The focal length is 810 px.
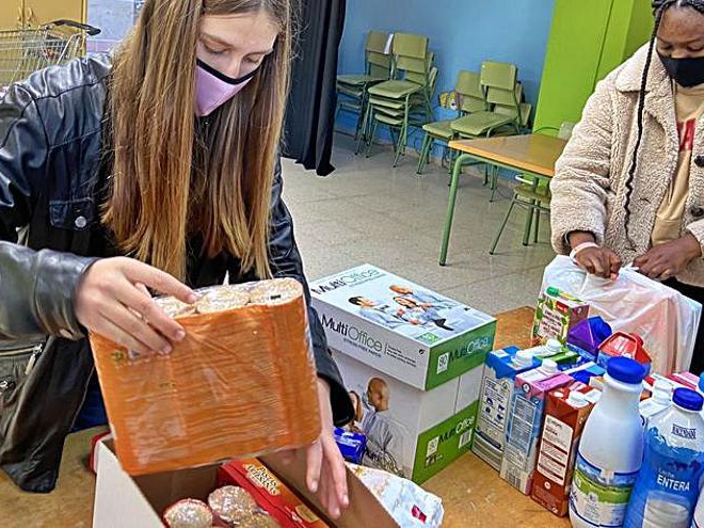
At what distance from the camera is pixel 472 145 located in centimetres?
440

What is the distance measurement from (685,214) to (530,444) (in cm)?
85

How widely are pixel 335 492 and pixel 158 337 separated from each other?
32cm

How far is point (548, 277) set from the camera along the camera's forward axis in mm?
1606

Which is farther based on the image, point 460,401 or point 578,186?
point 578,186

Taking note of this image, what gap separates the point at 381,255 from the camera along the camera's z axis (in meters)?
4.69

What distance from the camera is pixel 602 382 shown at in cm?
121

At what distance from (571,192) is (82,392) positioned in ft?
3.95

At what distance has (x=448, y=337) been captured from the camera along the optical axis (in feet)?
3.98

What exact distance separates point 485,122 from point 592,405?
17.8 ft

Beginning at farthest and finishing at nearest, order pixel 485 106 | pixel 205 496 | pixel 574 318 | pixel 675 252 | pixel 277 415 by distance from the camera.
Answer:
1. pixel 485 106
2. pixel 675 252
3. pixel 574 318
4. pixel 205 496
5. pixel 277 415

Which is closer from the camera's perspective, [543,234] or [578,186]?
[578,186]

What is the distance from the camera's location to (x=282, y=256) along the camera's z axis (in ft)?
4.07

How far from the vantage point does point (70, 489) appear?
1.09m

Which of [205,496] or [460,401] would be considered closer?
[205,496]

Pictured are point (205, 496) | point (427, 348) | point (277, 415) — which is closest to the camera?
point (277, 415)

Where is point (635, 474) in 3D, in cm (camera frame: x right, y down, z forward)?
(37, 28, 107)

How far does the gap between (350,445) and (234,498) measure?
0.32 m

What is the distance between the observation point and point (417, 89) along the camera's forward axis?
7.05 meters

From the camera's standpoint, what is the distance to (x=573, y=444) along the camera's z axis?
1.15 metres

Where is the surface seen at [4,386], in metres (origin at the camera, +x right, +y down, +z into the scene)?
(-0.48, 0.17, 1.10)

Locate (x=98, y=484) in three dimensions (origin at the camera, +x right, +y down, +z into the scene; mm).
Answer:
(-252, 220, 798)

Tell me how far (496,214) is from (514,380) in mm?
4700
